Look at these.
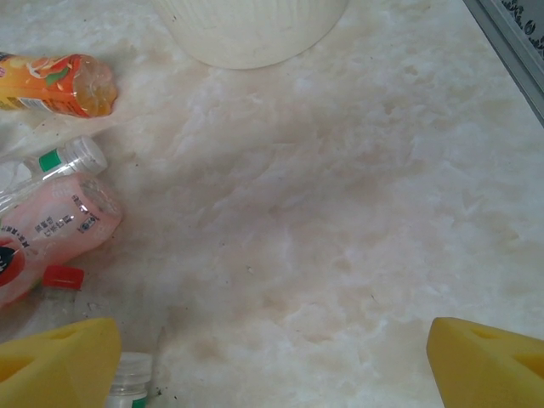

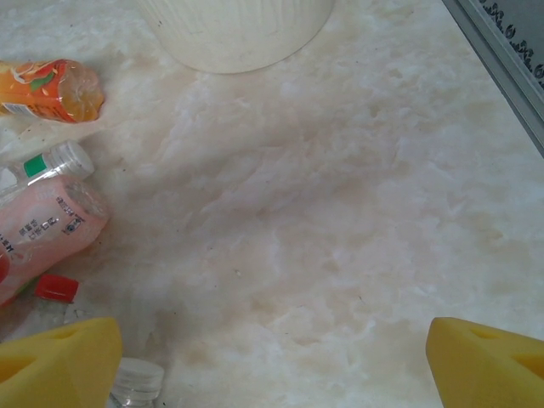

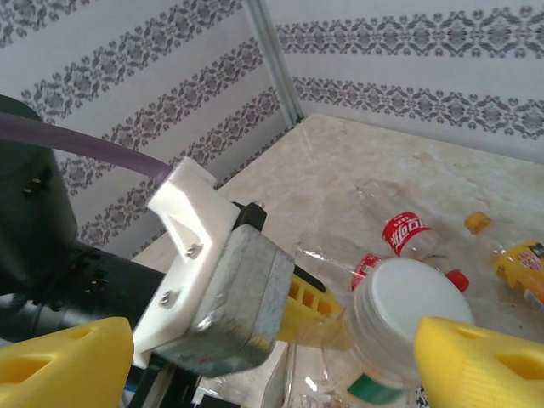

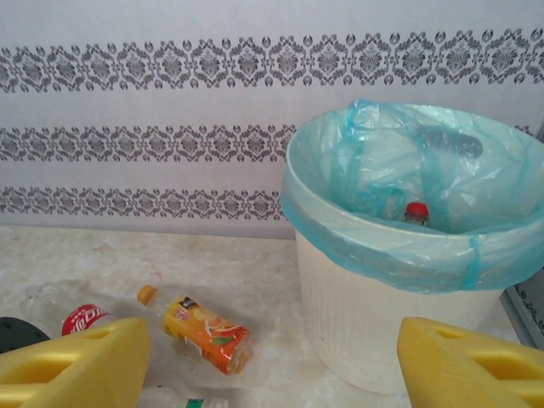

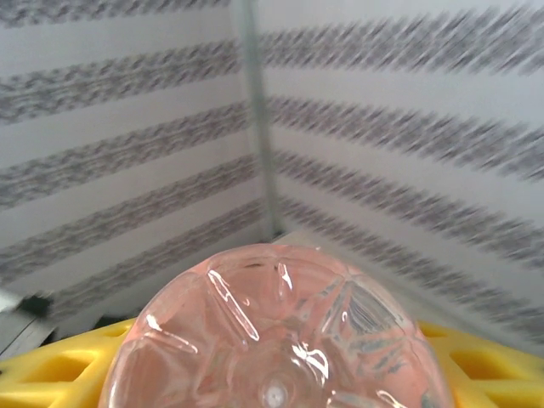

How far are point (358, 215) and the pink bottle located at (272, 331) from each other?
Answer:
Approximately 0.679 m
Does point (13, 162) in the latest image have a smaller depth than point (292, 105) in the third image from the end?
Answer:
Yes
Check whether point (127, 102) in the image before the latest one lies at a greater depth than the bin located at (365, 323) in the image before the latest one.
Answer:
Yes
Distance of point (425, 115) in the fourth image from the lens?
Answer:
Approximately 0.429 m
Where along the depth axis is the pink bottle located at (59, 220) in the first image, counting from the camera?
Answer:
Approximately 0.275 m
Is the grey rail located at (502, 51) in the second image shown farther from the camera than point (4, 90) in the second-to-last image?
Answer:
No
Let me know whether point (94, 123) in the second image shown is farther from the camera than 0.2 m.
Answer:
Yes
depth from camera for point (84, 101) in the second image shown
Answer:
Approximately 0.354 m
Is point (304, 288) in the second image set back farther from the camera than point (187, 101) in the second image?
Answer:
No
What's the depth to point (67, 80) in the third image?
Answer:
Approximately 0.614 m
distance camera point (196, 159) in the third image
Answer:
Approximately 0.838 m
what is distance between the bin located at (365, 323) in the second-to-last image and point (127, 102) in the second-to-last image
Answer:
Approximately 0.500 m
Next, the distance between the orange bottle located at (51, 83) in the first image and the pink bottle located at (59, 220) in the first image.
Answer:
Approximately 0.150 m
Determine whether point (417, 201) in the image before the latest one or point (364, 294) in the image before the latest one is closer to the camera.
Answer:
Point (364, 294) in the image before the latest one
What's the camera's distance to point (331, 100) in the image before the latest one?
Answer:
Approximately 0.520 m
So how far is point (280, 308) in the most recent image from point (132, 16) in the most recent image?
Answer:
Approximately 0.691 m
